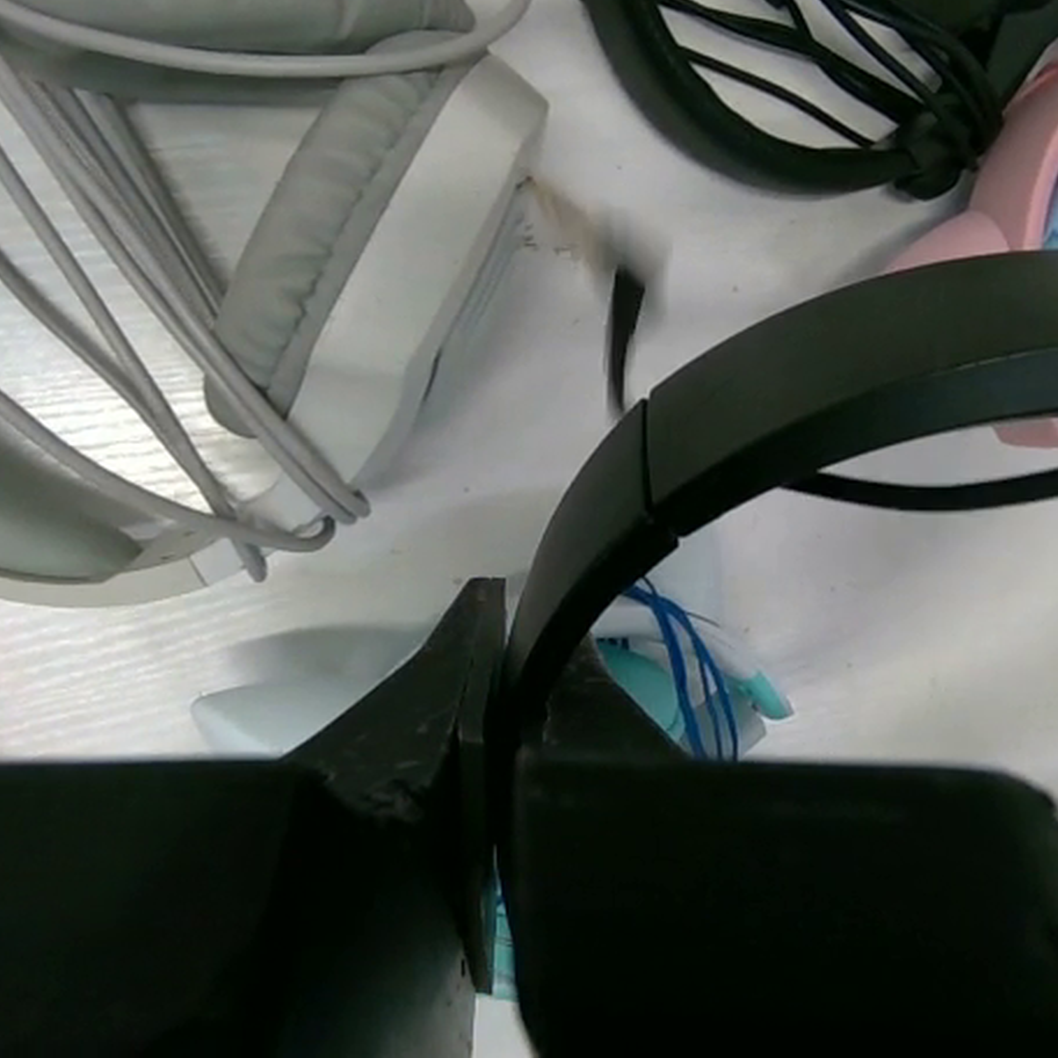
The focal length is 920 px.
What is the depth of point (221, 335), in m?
0.20
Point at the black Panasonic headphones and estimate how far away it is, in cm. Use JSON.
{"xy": [1012, 337], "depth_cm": 7.7}
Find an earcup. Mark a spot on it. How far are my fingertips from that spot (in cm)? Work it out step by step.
Where the fingertips would meet: at (524, 611), depth ≈ 14.9 cm
Earcup: at (353, 158), depth ≈ 19.0 cm
Forward = object depth - fingertip depth = 19.0 - 14.9 = 4.1 cm
Right of the fingertips ≈ -3.7 cm
Down from the fingertips ≈ -9.0 cm
Distance = sqrt(forward^2 + right^2 + down^2) = sqrt(4.1^2 + (-3.7)^2 + (-9.0)^2) = 10.6 cm
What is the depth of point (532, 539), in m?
0.31
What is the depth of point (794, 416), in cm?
8.1
